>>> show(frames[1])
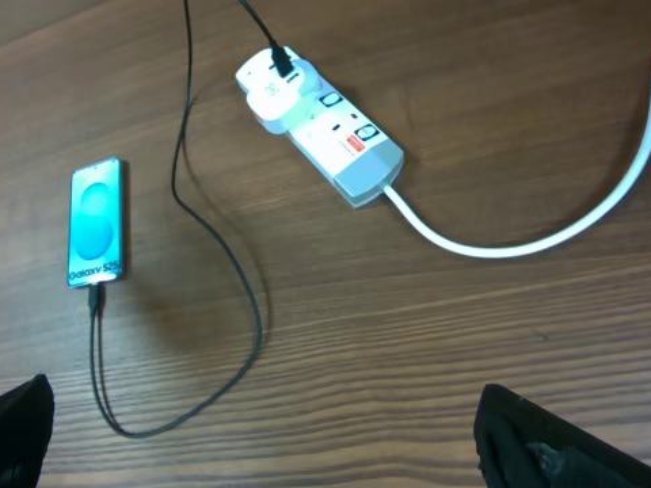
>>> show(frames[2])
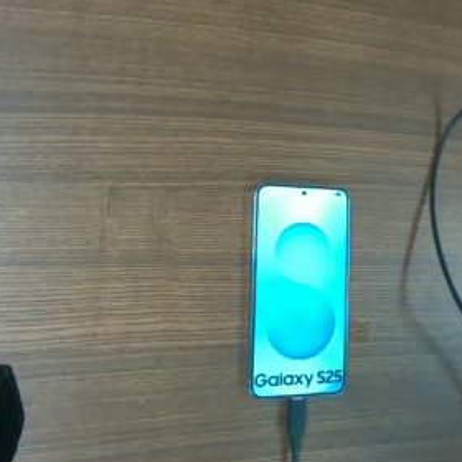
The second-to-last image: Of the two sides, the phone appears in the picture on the left.
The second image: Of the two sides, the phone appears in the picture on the right.
